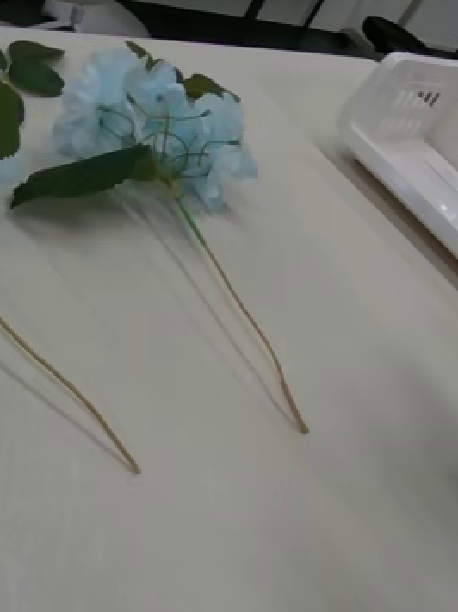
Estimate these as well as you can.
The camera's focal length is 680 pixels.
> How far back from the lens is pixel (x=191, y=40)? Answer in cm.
Depth: 289.4 centimetres.
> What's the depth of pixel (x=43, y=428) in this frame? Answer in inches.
Somewhere near 13.9 inches.
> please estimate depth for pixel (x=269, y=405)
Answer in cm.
Maybe 45.4 centimetres.
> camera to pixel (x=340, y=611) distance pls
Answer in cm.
The depth is 36.3 centimetres.
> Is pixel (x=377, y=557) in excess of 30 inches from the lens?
no
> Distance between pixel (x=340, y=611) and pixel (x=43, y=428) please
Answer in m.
My estimate is 0.192 metres.
